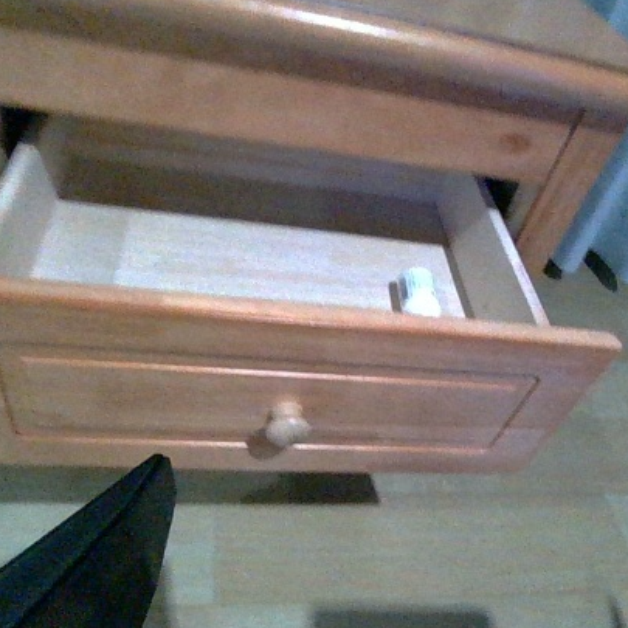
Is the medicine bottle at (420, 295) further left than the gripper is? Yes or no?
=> No.
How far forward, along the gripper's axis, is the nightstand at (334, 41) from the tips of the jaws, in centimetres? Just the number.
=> 30.6
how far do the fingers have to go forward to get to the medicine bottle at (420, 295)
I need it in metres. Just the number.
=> 0.330
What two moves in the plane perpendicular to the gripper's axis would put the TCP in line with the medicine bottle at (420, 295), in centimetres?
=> 3.4 to the right and 11.9 down
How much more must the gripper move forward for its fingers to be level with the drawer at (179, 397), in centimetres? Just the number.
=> 17.6
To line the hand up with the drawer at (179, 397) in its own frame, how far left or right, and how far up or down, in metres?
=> 0.099 to the left and 0.103 down
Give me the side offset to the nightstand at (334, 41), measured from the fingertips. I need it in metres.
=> 0.024 to the left
